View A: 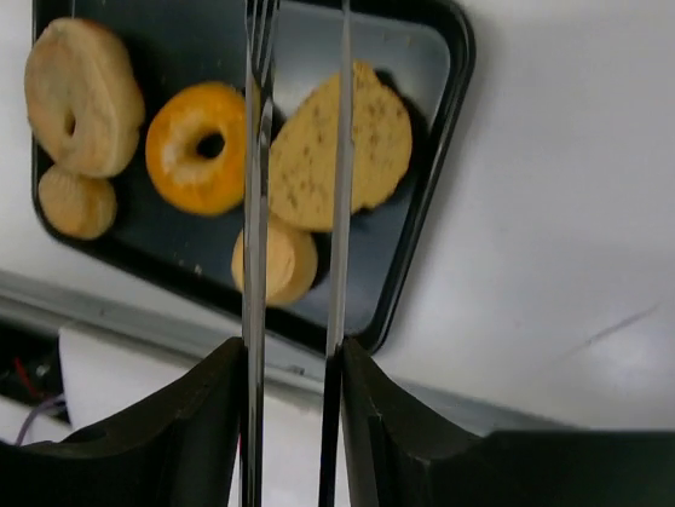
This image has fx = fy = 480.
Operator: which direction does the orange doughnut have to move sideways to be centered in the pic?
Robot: right
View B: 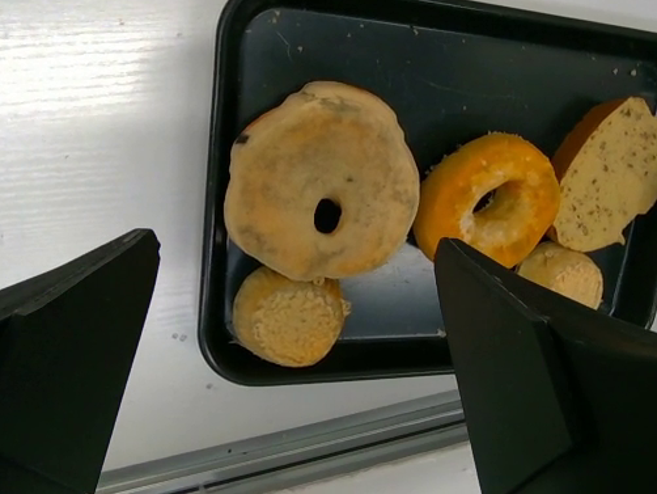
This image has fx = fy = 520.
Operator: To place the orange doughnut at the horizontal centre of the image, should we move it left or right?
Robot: left
